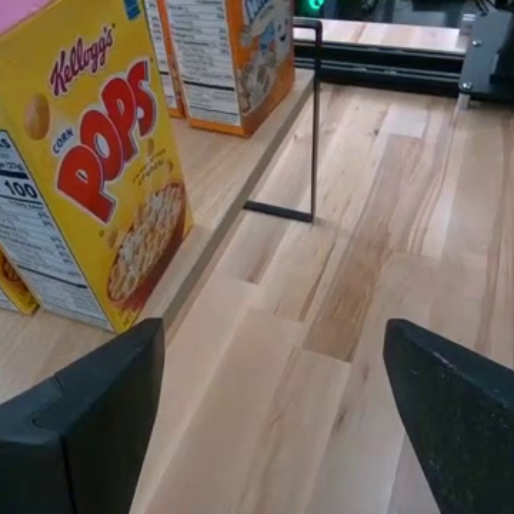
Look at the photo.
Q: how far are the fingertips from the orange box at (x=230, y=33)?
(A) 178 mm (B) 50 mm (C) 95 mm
(A) 178 mm
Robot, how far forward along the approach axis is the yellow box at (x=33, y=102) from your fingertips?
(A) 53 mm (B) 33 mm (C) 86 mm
(B) 33 mm
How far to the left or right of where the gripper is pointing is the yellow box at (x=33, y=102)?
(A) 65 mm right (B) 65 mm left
(B) 65 mm left
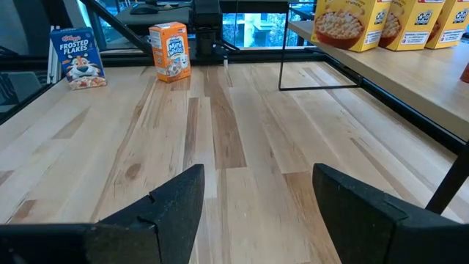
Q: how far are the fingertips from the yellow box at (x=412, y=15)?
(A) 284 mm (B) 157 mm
(A) 284 mm
